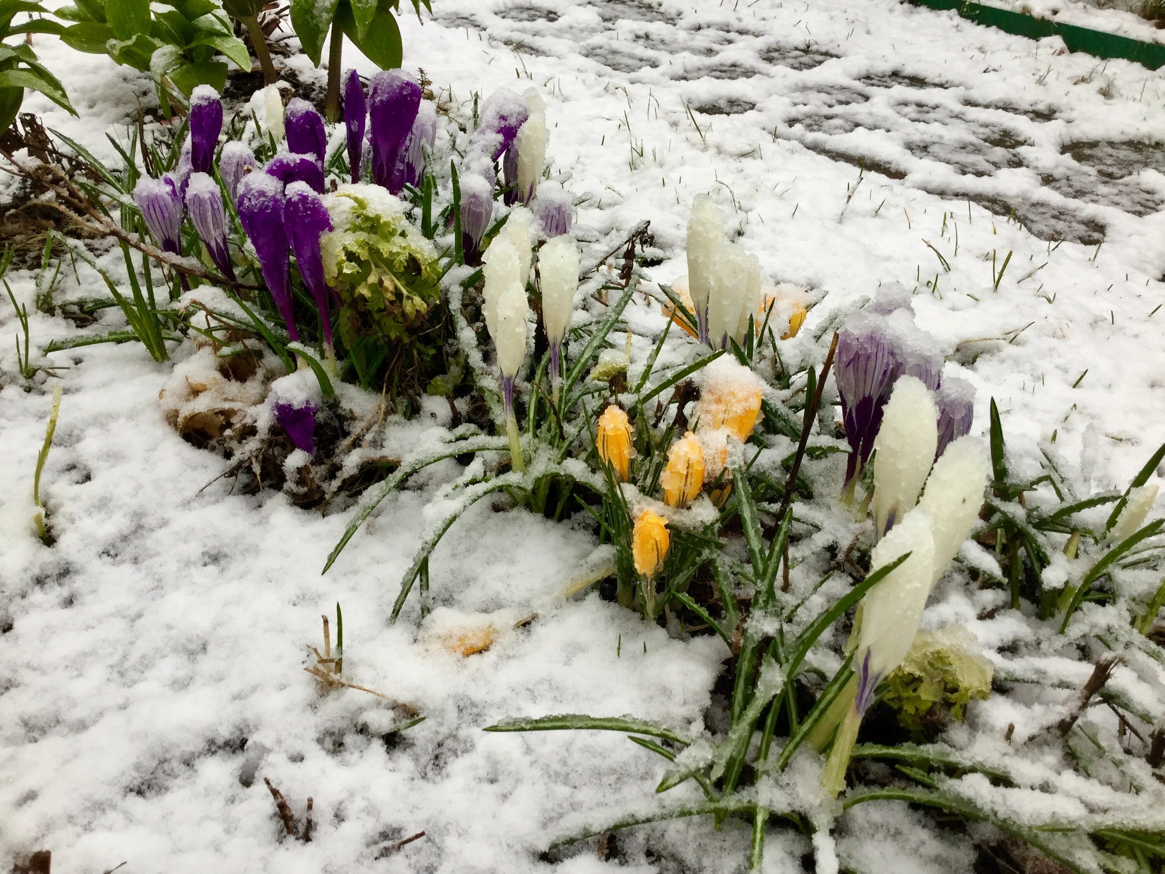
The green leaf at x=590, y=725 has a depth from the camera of 334 mm.
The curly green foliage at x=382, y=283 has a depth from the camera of 451 mm.
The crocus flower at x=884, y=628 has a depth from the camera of 271 mm.
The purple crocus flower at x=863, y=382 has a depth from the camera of 358 mm.
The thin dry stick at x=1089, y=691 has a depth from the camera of 328 mm.
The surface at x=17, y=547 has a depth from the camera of 447 mm.
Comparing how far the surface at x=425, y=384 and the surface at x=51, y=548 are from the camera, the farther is the surface at x=425, y=384.
